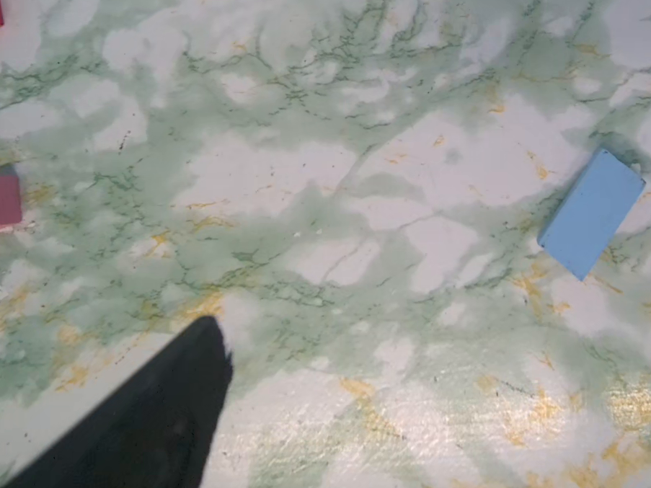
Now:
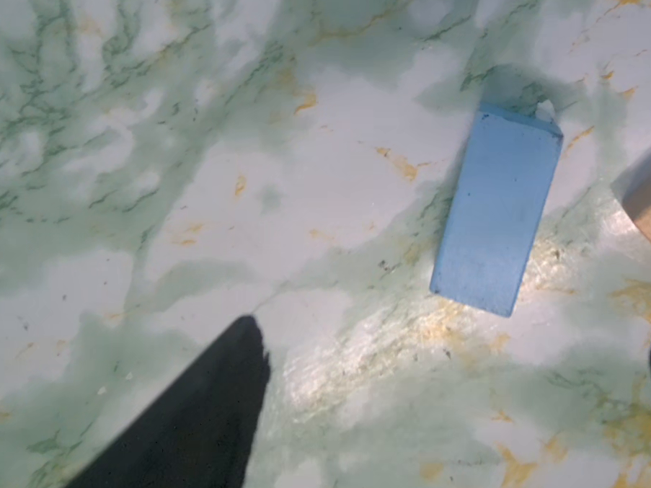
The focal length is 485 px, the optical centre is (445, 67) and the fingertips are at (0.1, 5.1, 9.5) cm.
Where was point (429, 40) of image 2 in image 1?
[579, 101]
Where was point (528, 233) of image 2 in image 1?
[604, 239]
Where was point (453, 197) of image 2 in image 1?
[564, 199]
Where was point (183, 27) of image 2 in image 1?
[444, 40]
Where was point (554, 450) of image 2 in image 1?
[574, 402]
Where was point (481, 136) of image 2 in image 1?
[597, 164]
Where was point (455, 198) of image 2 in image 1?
[571, 194]
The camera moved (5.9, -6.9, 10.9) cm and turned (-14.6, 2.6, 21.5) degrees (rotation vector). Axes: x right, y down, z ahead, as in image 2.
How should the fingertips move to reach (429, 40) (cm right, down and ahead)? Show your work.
Same point in image 1: (579, 101)
Lens distortion: small
Corrected for the turn = (579, 101) rotated by (14.6, -2.6, -21.5) degrees = (539, -69)
Disparity in x = 539 - 429 = 110 px
Pixels from centre = 539 - 445 = 94 px
Depth = (focal length * move right - pixels from centre * move ahead) / disparity = (485 * 5.9 - 94 * 10.9) / 110 = (2861.5 - 1024.6) / 110 = 1836.9 / 110 = 16.7 cm
Right of the camera = (x - centre x) * depth / focal length = (429 - 445) * 16.7 / 485 = -0.6 cm
Down from the camera = (y - centre y) * depth / focal length = (40 - 67) * 16.7 / 485 = -0.9 cm
From the fingertips = (right, down, depth) - fingertips = (-0.6, -0.9, 16.7) - (0.1, 5.1, 9.5) = (-0.7, -6.0, 7.2) cm
Would the fingertips close on that exact spot? no
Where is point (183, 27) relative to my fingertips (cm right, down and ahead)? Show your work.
Same point in image 1: (444, 40)
Lens distortion: small
Corrected for the turn = (444, 40) rotated by (14.6, -2.6, -21.5) degrees = (388, -79)
Disparity in x = 388 - 183 = 205 px
Pixels from centre = 388 - 445 = -57 px
Depth = (focal length * move right - pixels from centre * move ahead) / disparity = (485 * 5.9 - (-57) * 10.9) / 205 = (2861.5 - (-621.3)) / 205 = 3482.8 / 205 = 17.0 cm
Right of the camera: about -9.3 cm
Down from the camera: about -1.3 cm
From the fingertips = (right, down, depth) - fingertips = (-9.3, -1.3, 17.0) - (0.1, 5.1, 9.5) = (-9.4, -6.4, 7.5) cm
Would the fingertips close on that exact spot? no
